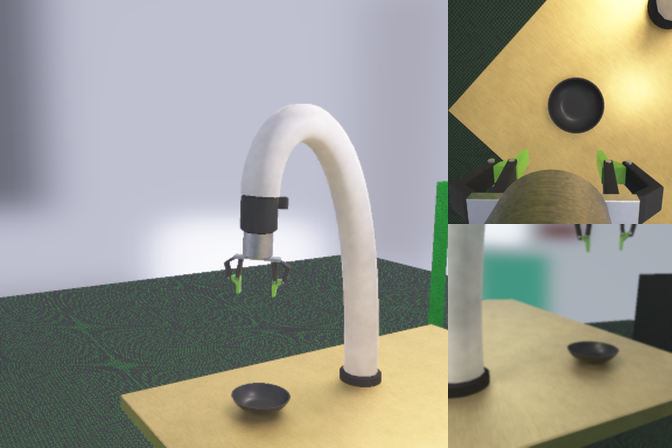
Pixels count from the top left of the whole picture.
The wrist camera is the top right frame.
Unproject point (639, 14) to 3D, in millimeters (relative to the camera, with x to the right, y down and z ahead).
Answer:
(160, -193, 340)

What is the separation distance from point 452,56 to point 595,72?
133.2cm

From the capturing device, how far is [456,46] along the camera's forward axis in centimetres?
133.5

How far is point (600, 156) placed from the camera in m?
0.144

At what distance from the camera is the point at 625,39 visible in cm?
35.1

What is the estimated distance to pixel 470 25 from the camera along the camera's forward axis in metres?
1.299

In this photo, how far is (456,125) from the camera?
1.444m

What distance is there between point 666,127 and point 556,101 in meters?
0.247

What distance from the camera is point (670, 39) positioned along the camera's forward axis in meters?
0.342

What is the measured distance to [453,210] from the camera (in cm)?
158.6

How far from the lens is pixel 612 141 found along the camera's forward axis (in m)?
0.391

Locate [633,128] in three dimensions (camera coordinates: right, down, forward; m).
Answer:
(0.165, 0.037, 0.380)
